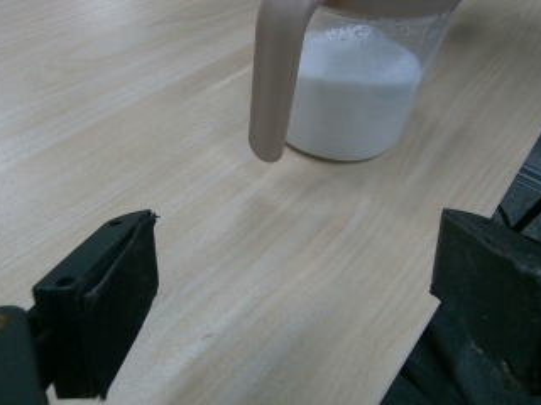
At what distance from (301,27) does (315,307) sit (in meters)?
0.101

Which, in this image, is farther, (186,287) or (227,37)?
(227,37)

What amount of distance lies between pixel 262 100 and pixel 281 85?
0.010 meters

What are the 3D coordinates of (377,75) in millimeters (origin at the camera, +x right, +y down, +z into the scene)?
(46, -54, 156)

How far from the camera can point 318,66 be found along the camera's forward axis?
15.6 cm

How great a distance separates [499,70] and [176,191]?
0.813ft

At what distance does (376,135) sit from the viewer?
0.602 feet

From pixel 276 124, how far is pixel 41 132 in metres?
0.135

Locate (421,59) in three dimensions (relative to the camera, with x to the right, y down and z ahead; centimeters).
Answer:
(6.5, -6.2, 15.8)

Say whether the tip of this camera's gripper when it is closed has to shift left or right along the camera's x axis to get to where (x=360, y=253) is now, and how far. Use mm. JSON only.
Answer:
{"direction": "right", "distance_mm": 31}

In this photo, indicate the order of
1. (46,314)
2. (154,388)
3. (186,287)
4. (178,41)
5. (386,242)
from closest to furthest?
(46,314) < (154,388) < (186,287) < (386,242) < (178,41)

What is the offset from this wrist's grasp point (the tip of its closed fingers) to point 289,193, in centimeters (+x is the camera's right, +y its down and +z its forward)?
(0.1, -1.2, 6.5)

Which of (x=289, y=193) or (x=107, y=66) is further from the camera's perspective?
(x=107, y=66)

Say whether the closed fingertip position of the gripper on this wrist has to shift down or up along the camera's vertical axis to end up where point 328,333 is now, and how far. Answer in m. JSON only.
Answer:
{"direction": "down", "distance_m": 0.041}

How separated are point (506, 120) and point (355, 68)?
0.134m

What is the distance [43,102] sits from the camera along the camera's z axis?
8.30 inches

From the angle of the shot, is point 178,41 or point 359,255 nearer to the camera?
point 359,255

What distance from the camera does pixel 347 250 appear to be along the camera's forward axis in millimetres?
160

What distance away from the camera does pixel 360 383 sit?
4.96 inches

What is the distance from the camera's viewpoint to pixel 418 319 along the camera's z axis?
0.142m

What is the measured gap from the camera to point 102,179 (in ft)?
0.579

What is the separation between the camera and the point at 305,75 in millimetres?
161

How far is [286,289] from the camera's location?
0.147 metres

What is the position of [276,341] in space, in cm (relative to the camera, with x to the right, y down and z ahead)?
(0.2, 5.1, 13.3)

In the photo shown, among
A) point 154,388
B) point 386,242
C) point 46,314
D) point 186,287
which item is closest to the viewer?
point 46,314

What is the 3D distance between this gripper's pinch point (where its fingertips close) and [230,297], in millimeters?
48

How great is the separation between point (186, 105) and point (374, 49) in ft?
0.377
